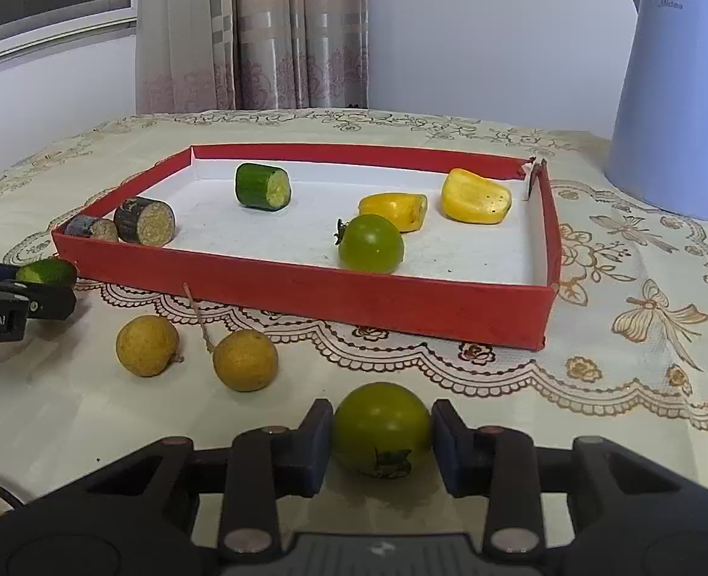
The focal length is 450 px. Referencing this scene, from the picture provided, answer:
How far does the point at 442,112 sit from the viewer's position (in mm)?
1250

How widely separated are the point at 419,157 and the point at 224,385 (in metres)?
0.247

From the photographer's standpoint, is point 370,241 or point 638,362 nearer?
point 638,362

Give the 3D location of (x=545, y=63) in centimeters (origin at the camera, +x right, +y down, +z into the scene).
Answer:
(49.0, -59.1, 101.0)

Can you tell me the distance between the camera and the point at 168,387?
0.632ft

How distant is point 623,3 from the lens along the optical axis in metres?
0.812

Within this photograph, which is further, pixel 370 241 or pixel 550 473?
pixel 370 241

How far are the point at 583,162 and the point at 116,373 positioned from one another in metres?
0.489

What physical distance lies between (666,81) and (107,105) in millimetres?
1156

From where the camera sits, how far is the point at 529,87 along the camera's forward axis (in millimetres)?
1065

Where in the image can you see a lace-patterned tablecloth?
[669, 339]

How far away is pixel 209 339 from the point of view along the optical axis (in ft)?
0.732

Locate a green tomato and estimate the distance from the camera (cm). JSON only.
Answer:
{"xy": [381, 432], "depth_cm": 12.4}

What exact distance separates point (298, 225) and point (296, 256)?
0.042m

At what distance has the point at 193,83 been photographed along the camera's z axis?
3.004ft

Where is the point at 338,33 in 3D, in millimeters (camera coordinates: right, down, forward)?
(-52, -709, 1128)

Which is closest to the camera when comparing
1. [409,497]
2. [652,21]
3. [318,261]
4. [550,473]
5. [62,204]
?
[550,473]

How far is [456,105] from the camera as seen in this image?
1217mm

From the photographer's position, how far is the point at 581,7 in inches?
34.65
